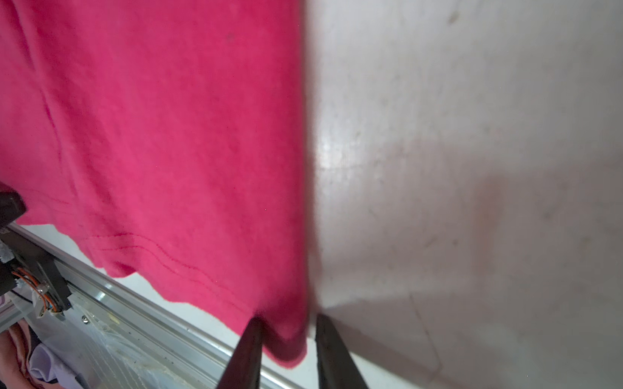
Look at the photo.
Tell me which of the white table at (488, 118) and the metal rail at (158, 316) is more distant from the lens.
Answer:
The metal rail is the more distant one.
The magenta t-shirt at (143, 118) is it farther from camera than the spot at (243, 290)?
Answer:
No
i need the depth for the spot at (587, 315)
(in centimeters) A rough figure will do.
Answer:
I'd estimate 6 cm.
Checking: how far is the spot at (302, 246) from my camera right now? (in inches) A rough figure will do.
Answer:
The depth is 3 in.
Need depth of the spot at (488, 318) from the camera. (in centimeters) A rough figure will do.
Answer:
Looks like 7 cm.
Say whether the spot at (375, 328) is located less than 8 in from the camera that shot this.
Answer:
Yes
